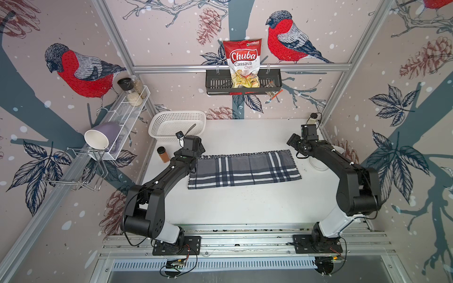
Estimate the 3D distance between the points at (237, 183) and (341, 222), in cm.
48.3
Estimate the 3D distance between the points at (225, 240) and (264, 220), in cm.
21.1
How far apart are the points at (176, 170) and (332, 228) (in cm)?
57.5
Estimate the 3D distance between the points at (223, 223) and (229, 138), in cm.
50.9
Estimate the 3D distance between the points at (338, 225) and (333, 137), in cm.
74.5
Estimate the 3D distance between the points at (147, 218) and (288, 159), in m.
0.814
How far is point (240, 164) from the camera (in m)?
1.014
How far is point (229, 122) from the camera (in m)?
1.260
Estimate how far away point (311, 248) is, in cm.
73.4
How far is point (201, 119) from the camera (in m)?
1.225
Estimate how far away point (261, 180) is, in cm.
93.6
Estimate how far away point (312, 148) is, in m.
0.682
